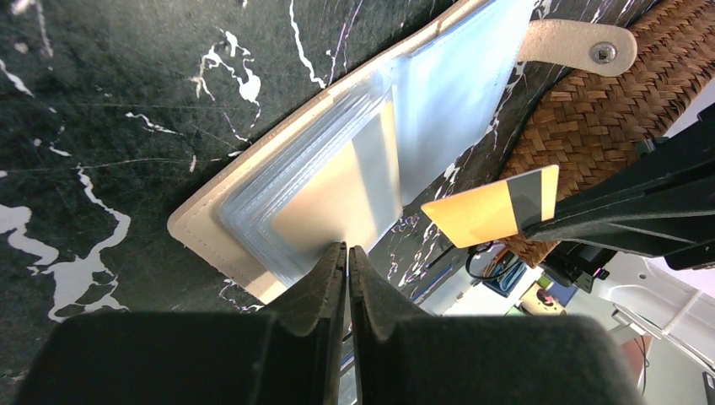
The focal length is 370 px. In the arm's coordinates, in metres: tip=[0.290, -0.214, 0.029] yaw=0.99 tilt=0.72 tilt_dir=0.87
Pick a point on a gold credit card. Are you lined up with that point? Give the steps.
Gold credit card: at (485, 214)
Where the gripper would land if lowered straight down: (318, 222)
Offset right in the picture ~ 0.070 m
Offset up in the picture ~ -0.016 m (as if seen from straight overhead; perspective puts the point's pixel above the landing spot)
Picture right, in the arm's axes = (cos(yaw), sin(yaw)) = (cos(0.99), sin(0.99)) = (0.549, 0.836)
Picture up, in the arm's axes = (-sin(yaw), cos(yaw)) = (-0.836, 0.549)
Move = offset right * picture right + offset up * picture up = 0.070 * (0.549, 0.836) + (-0.016) * (-0.836, 0.549) = (0.052, 0.050) m
New position = tip + move = (0.290, -0.214) + (0.052, 0.050) = (0.342, -0.164) m
Distance to move = sqrt(0.052**2 + 0.050**2) = 0.072 m
Lined up (within 0.02 m)? 0.072 >= 0.02, so no
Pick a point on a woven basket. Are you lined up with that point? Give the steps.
Woven basket: at (599, 113)
Where the gripper would land if lowered straight down: (318, 222)
Offset right in the picture ~ 0.221 m
Offset up in the picture ~ -0.039 m (as if seen from straight overhead; perspective puts the point's pixel above the landing spot)
Picture right, in the arm's axes = (cos(yaw), sin(yaw)) = (cos(0.99), sin(0.99)) = (0.549, 0.836)
Picture up, in the arm's axes = (-sin(yaw), cos(yaw)) = (-0.836, 0.549)
Move = offset right * picture right + offset up * picture up = 0.221 * (0.549, 0.836) + (-0.039) * (-0.836, 0.549) = (0.154, 0.163) m
New position = tip + move = (0.290, -0.214) + (0.154, 0.163) = (0.444, -0.051) m
Distance to move = sqrt(0.154**2 + 0.163**2) = 0.224 m
Lined up (within 0.02 m)? 0.224 >= 0.02, so no
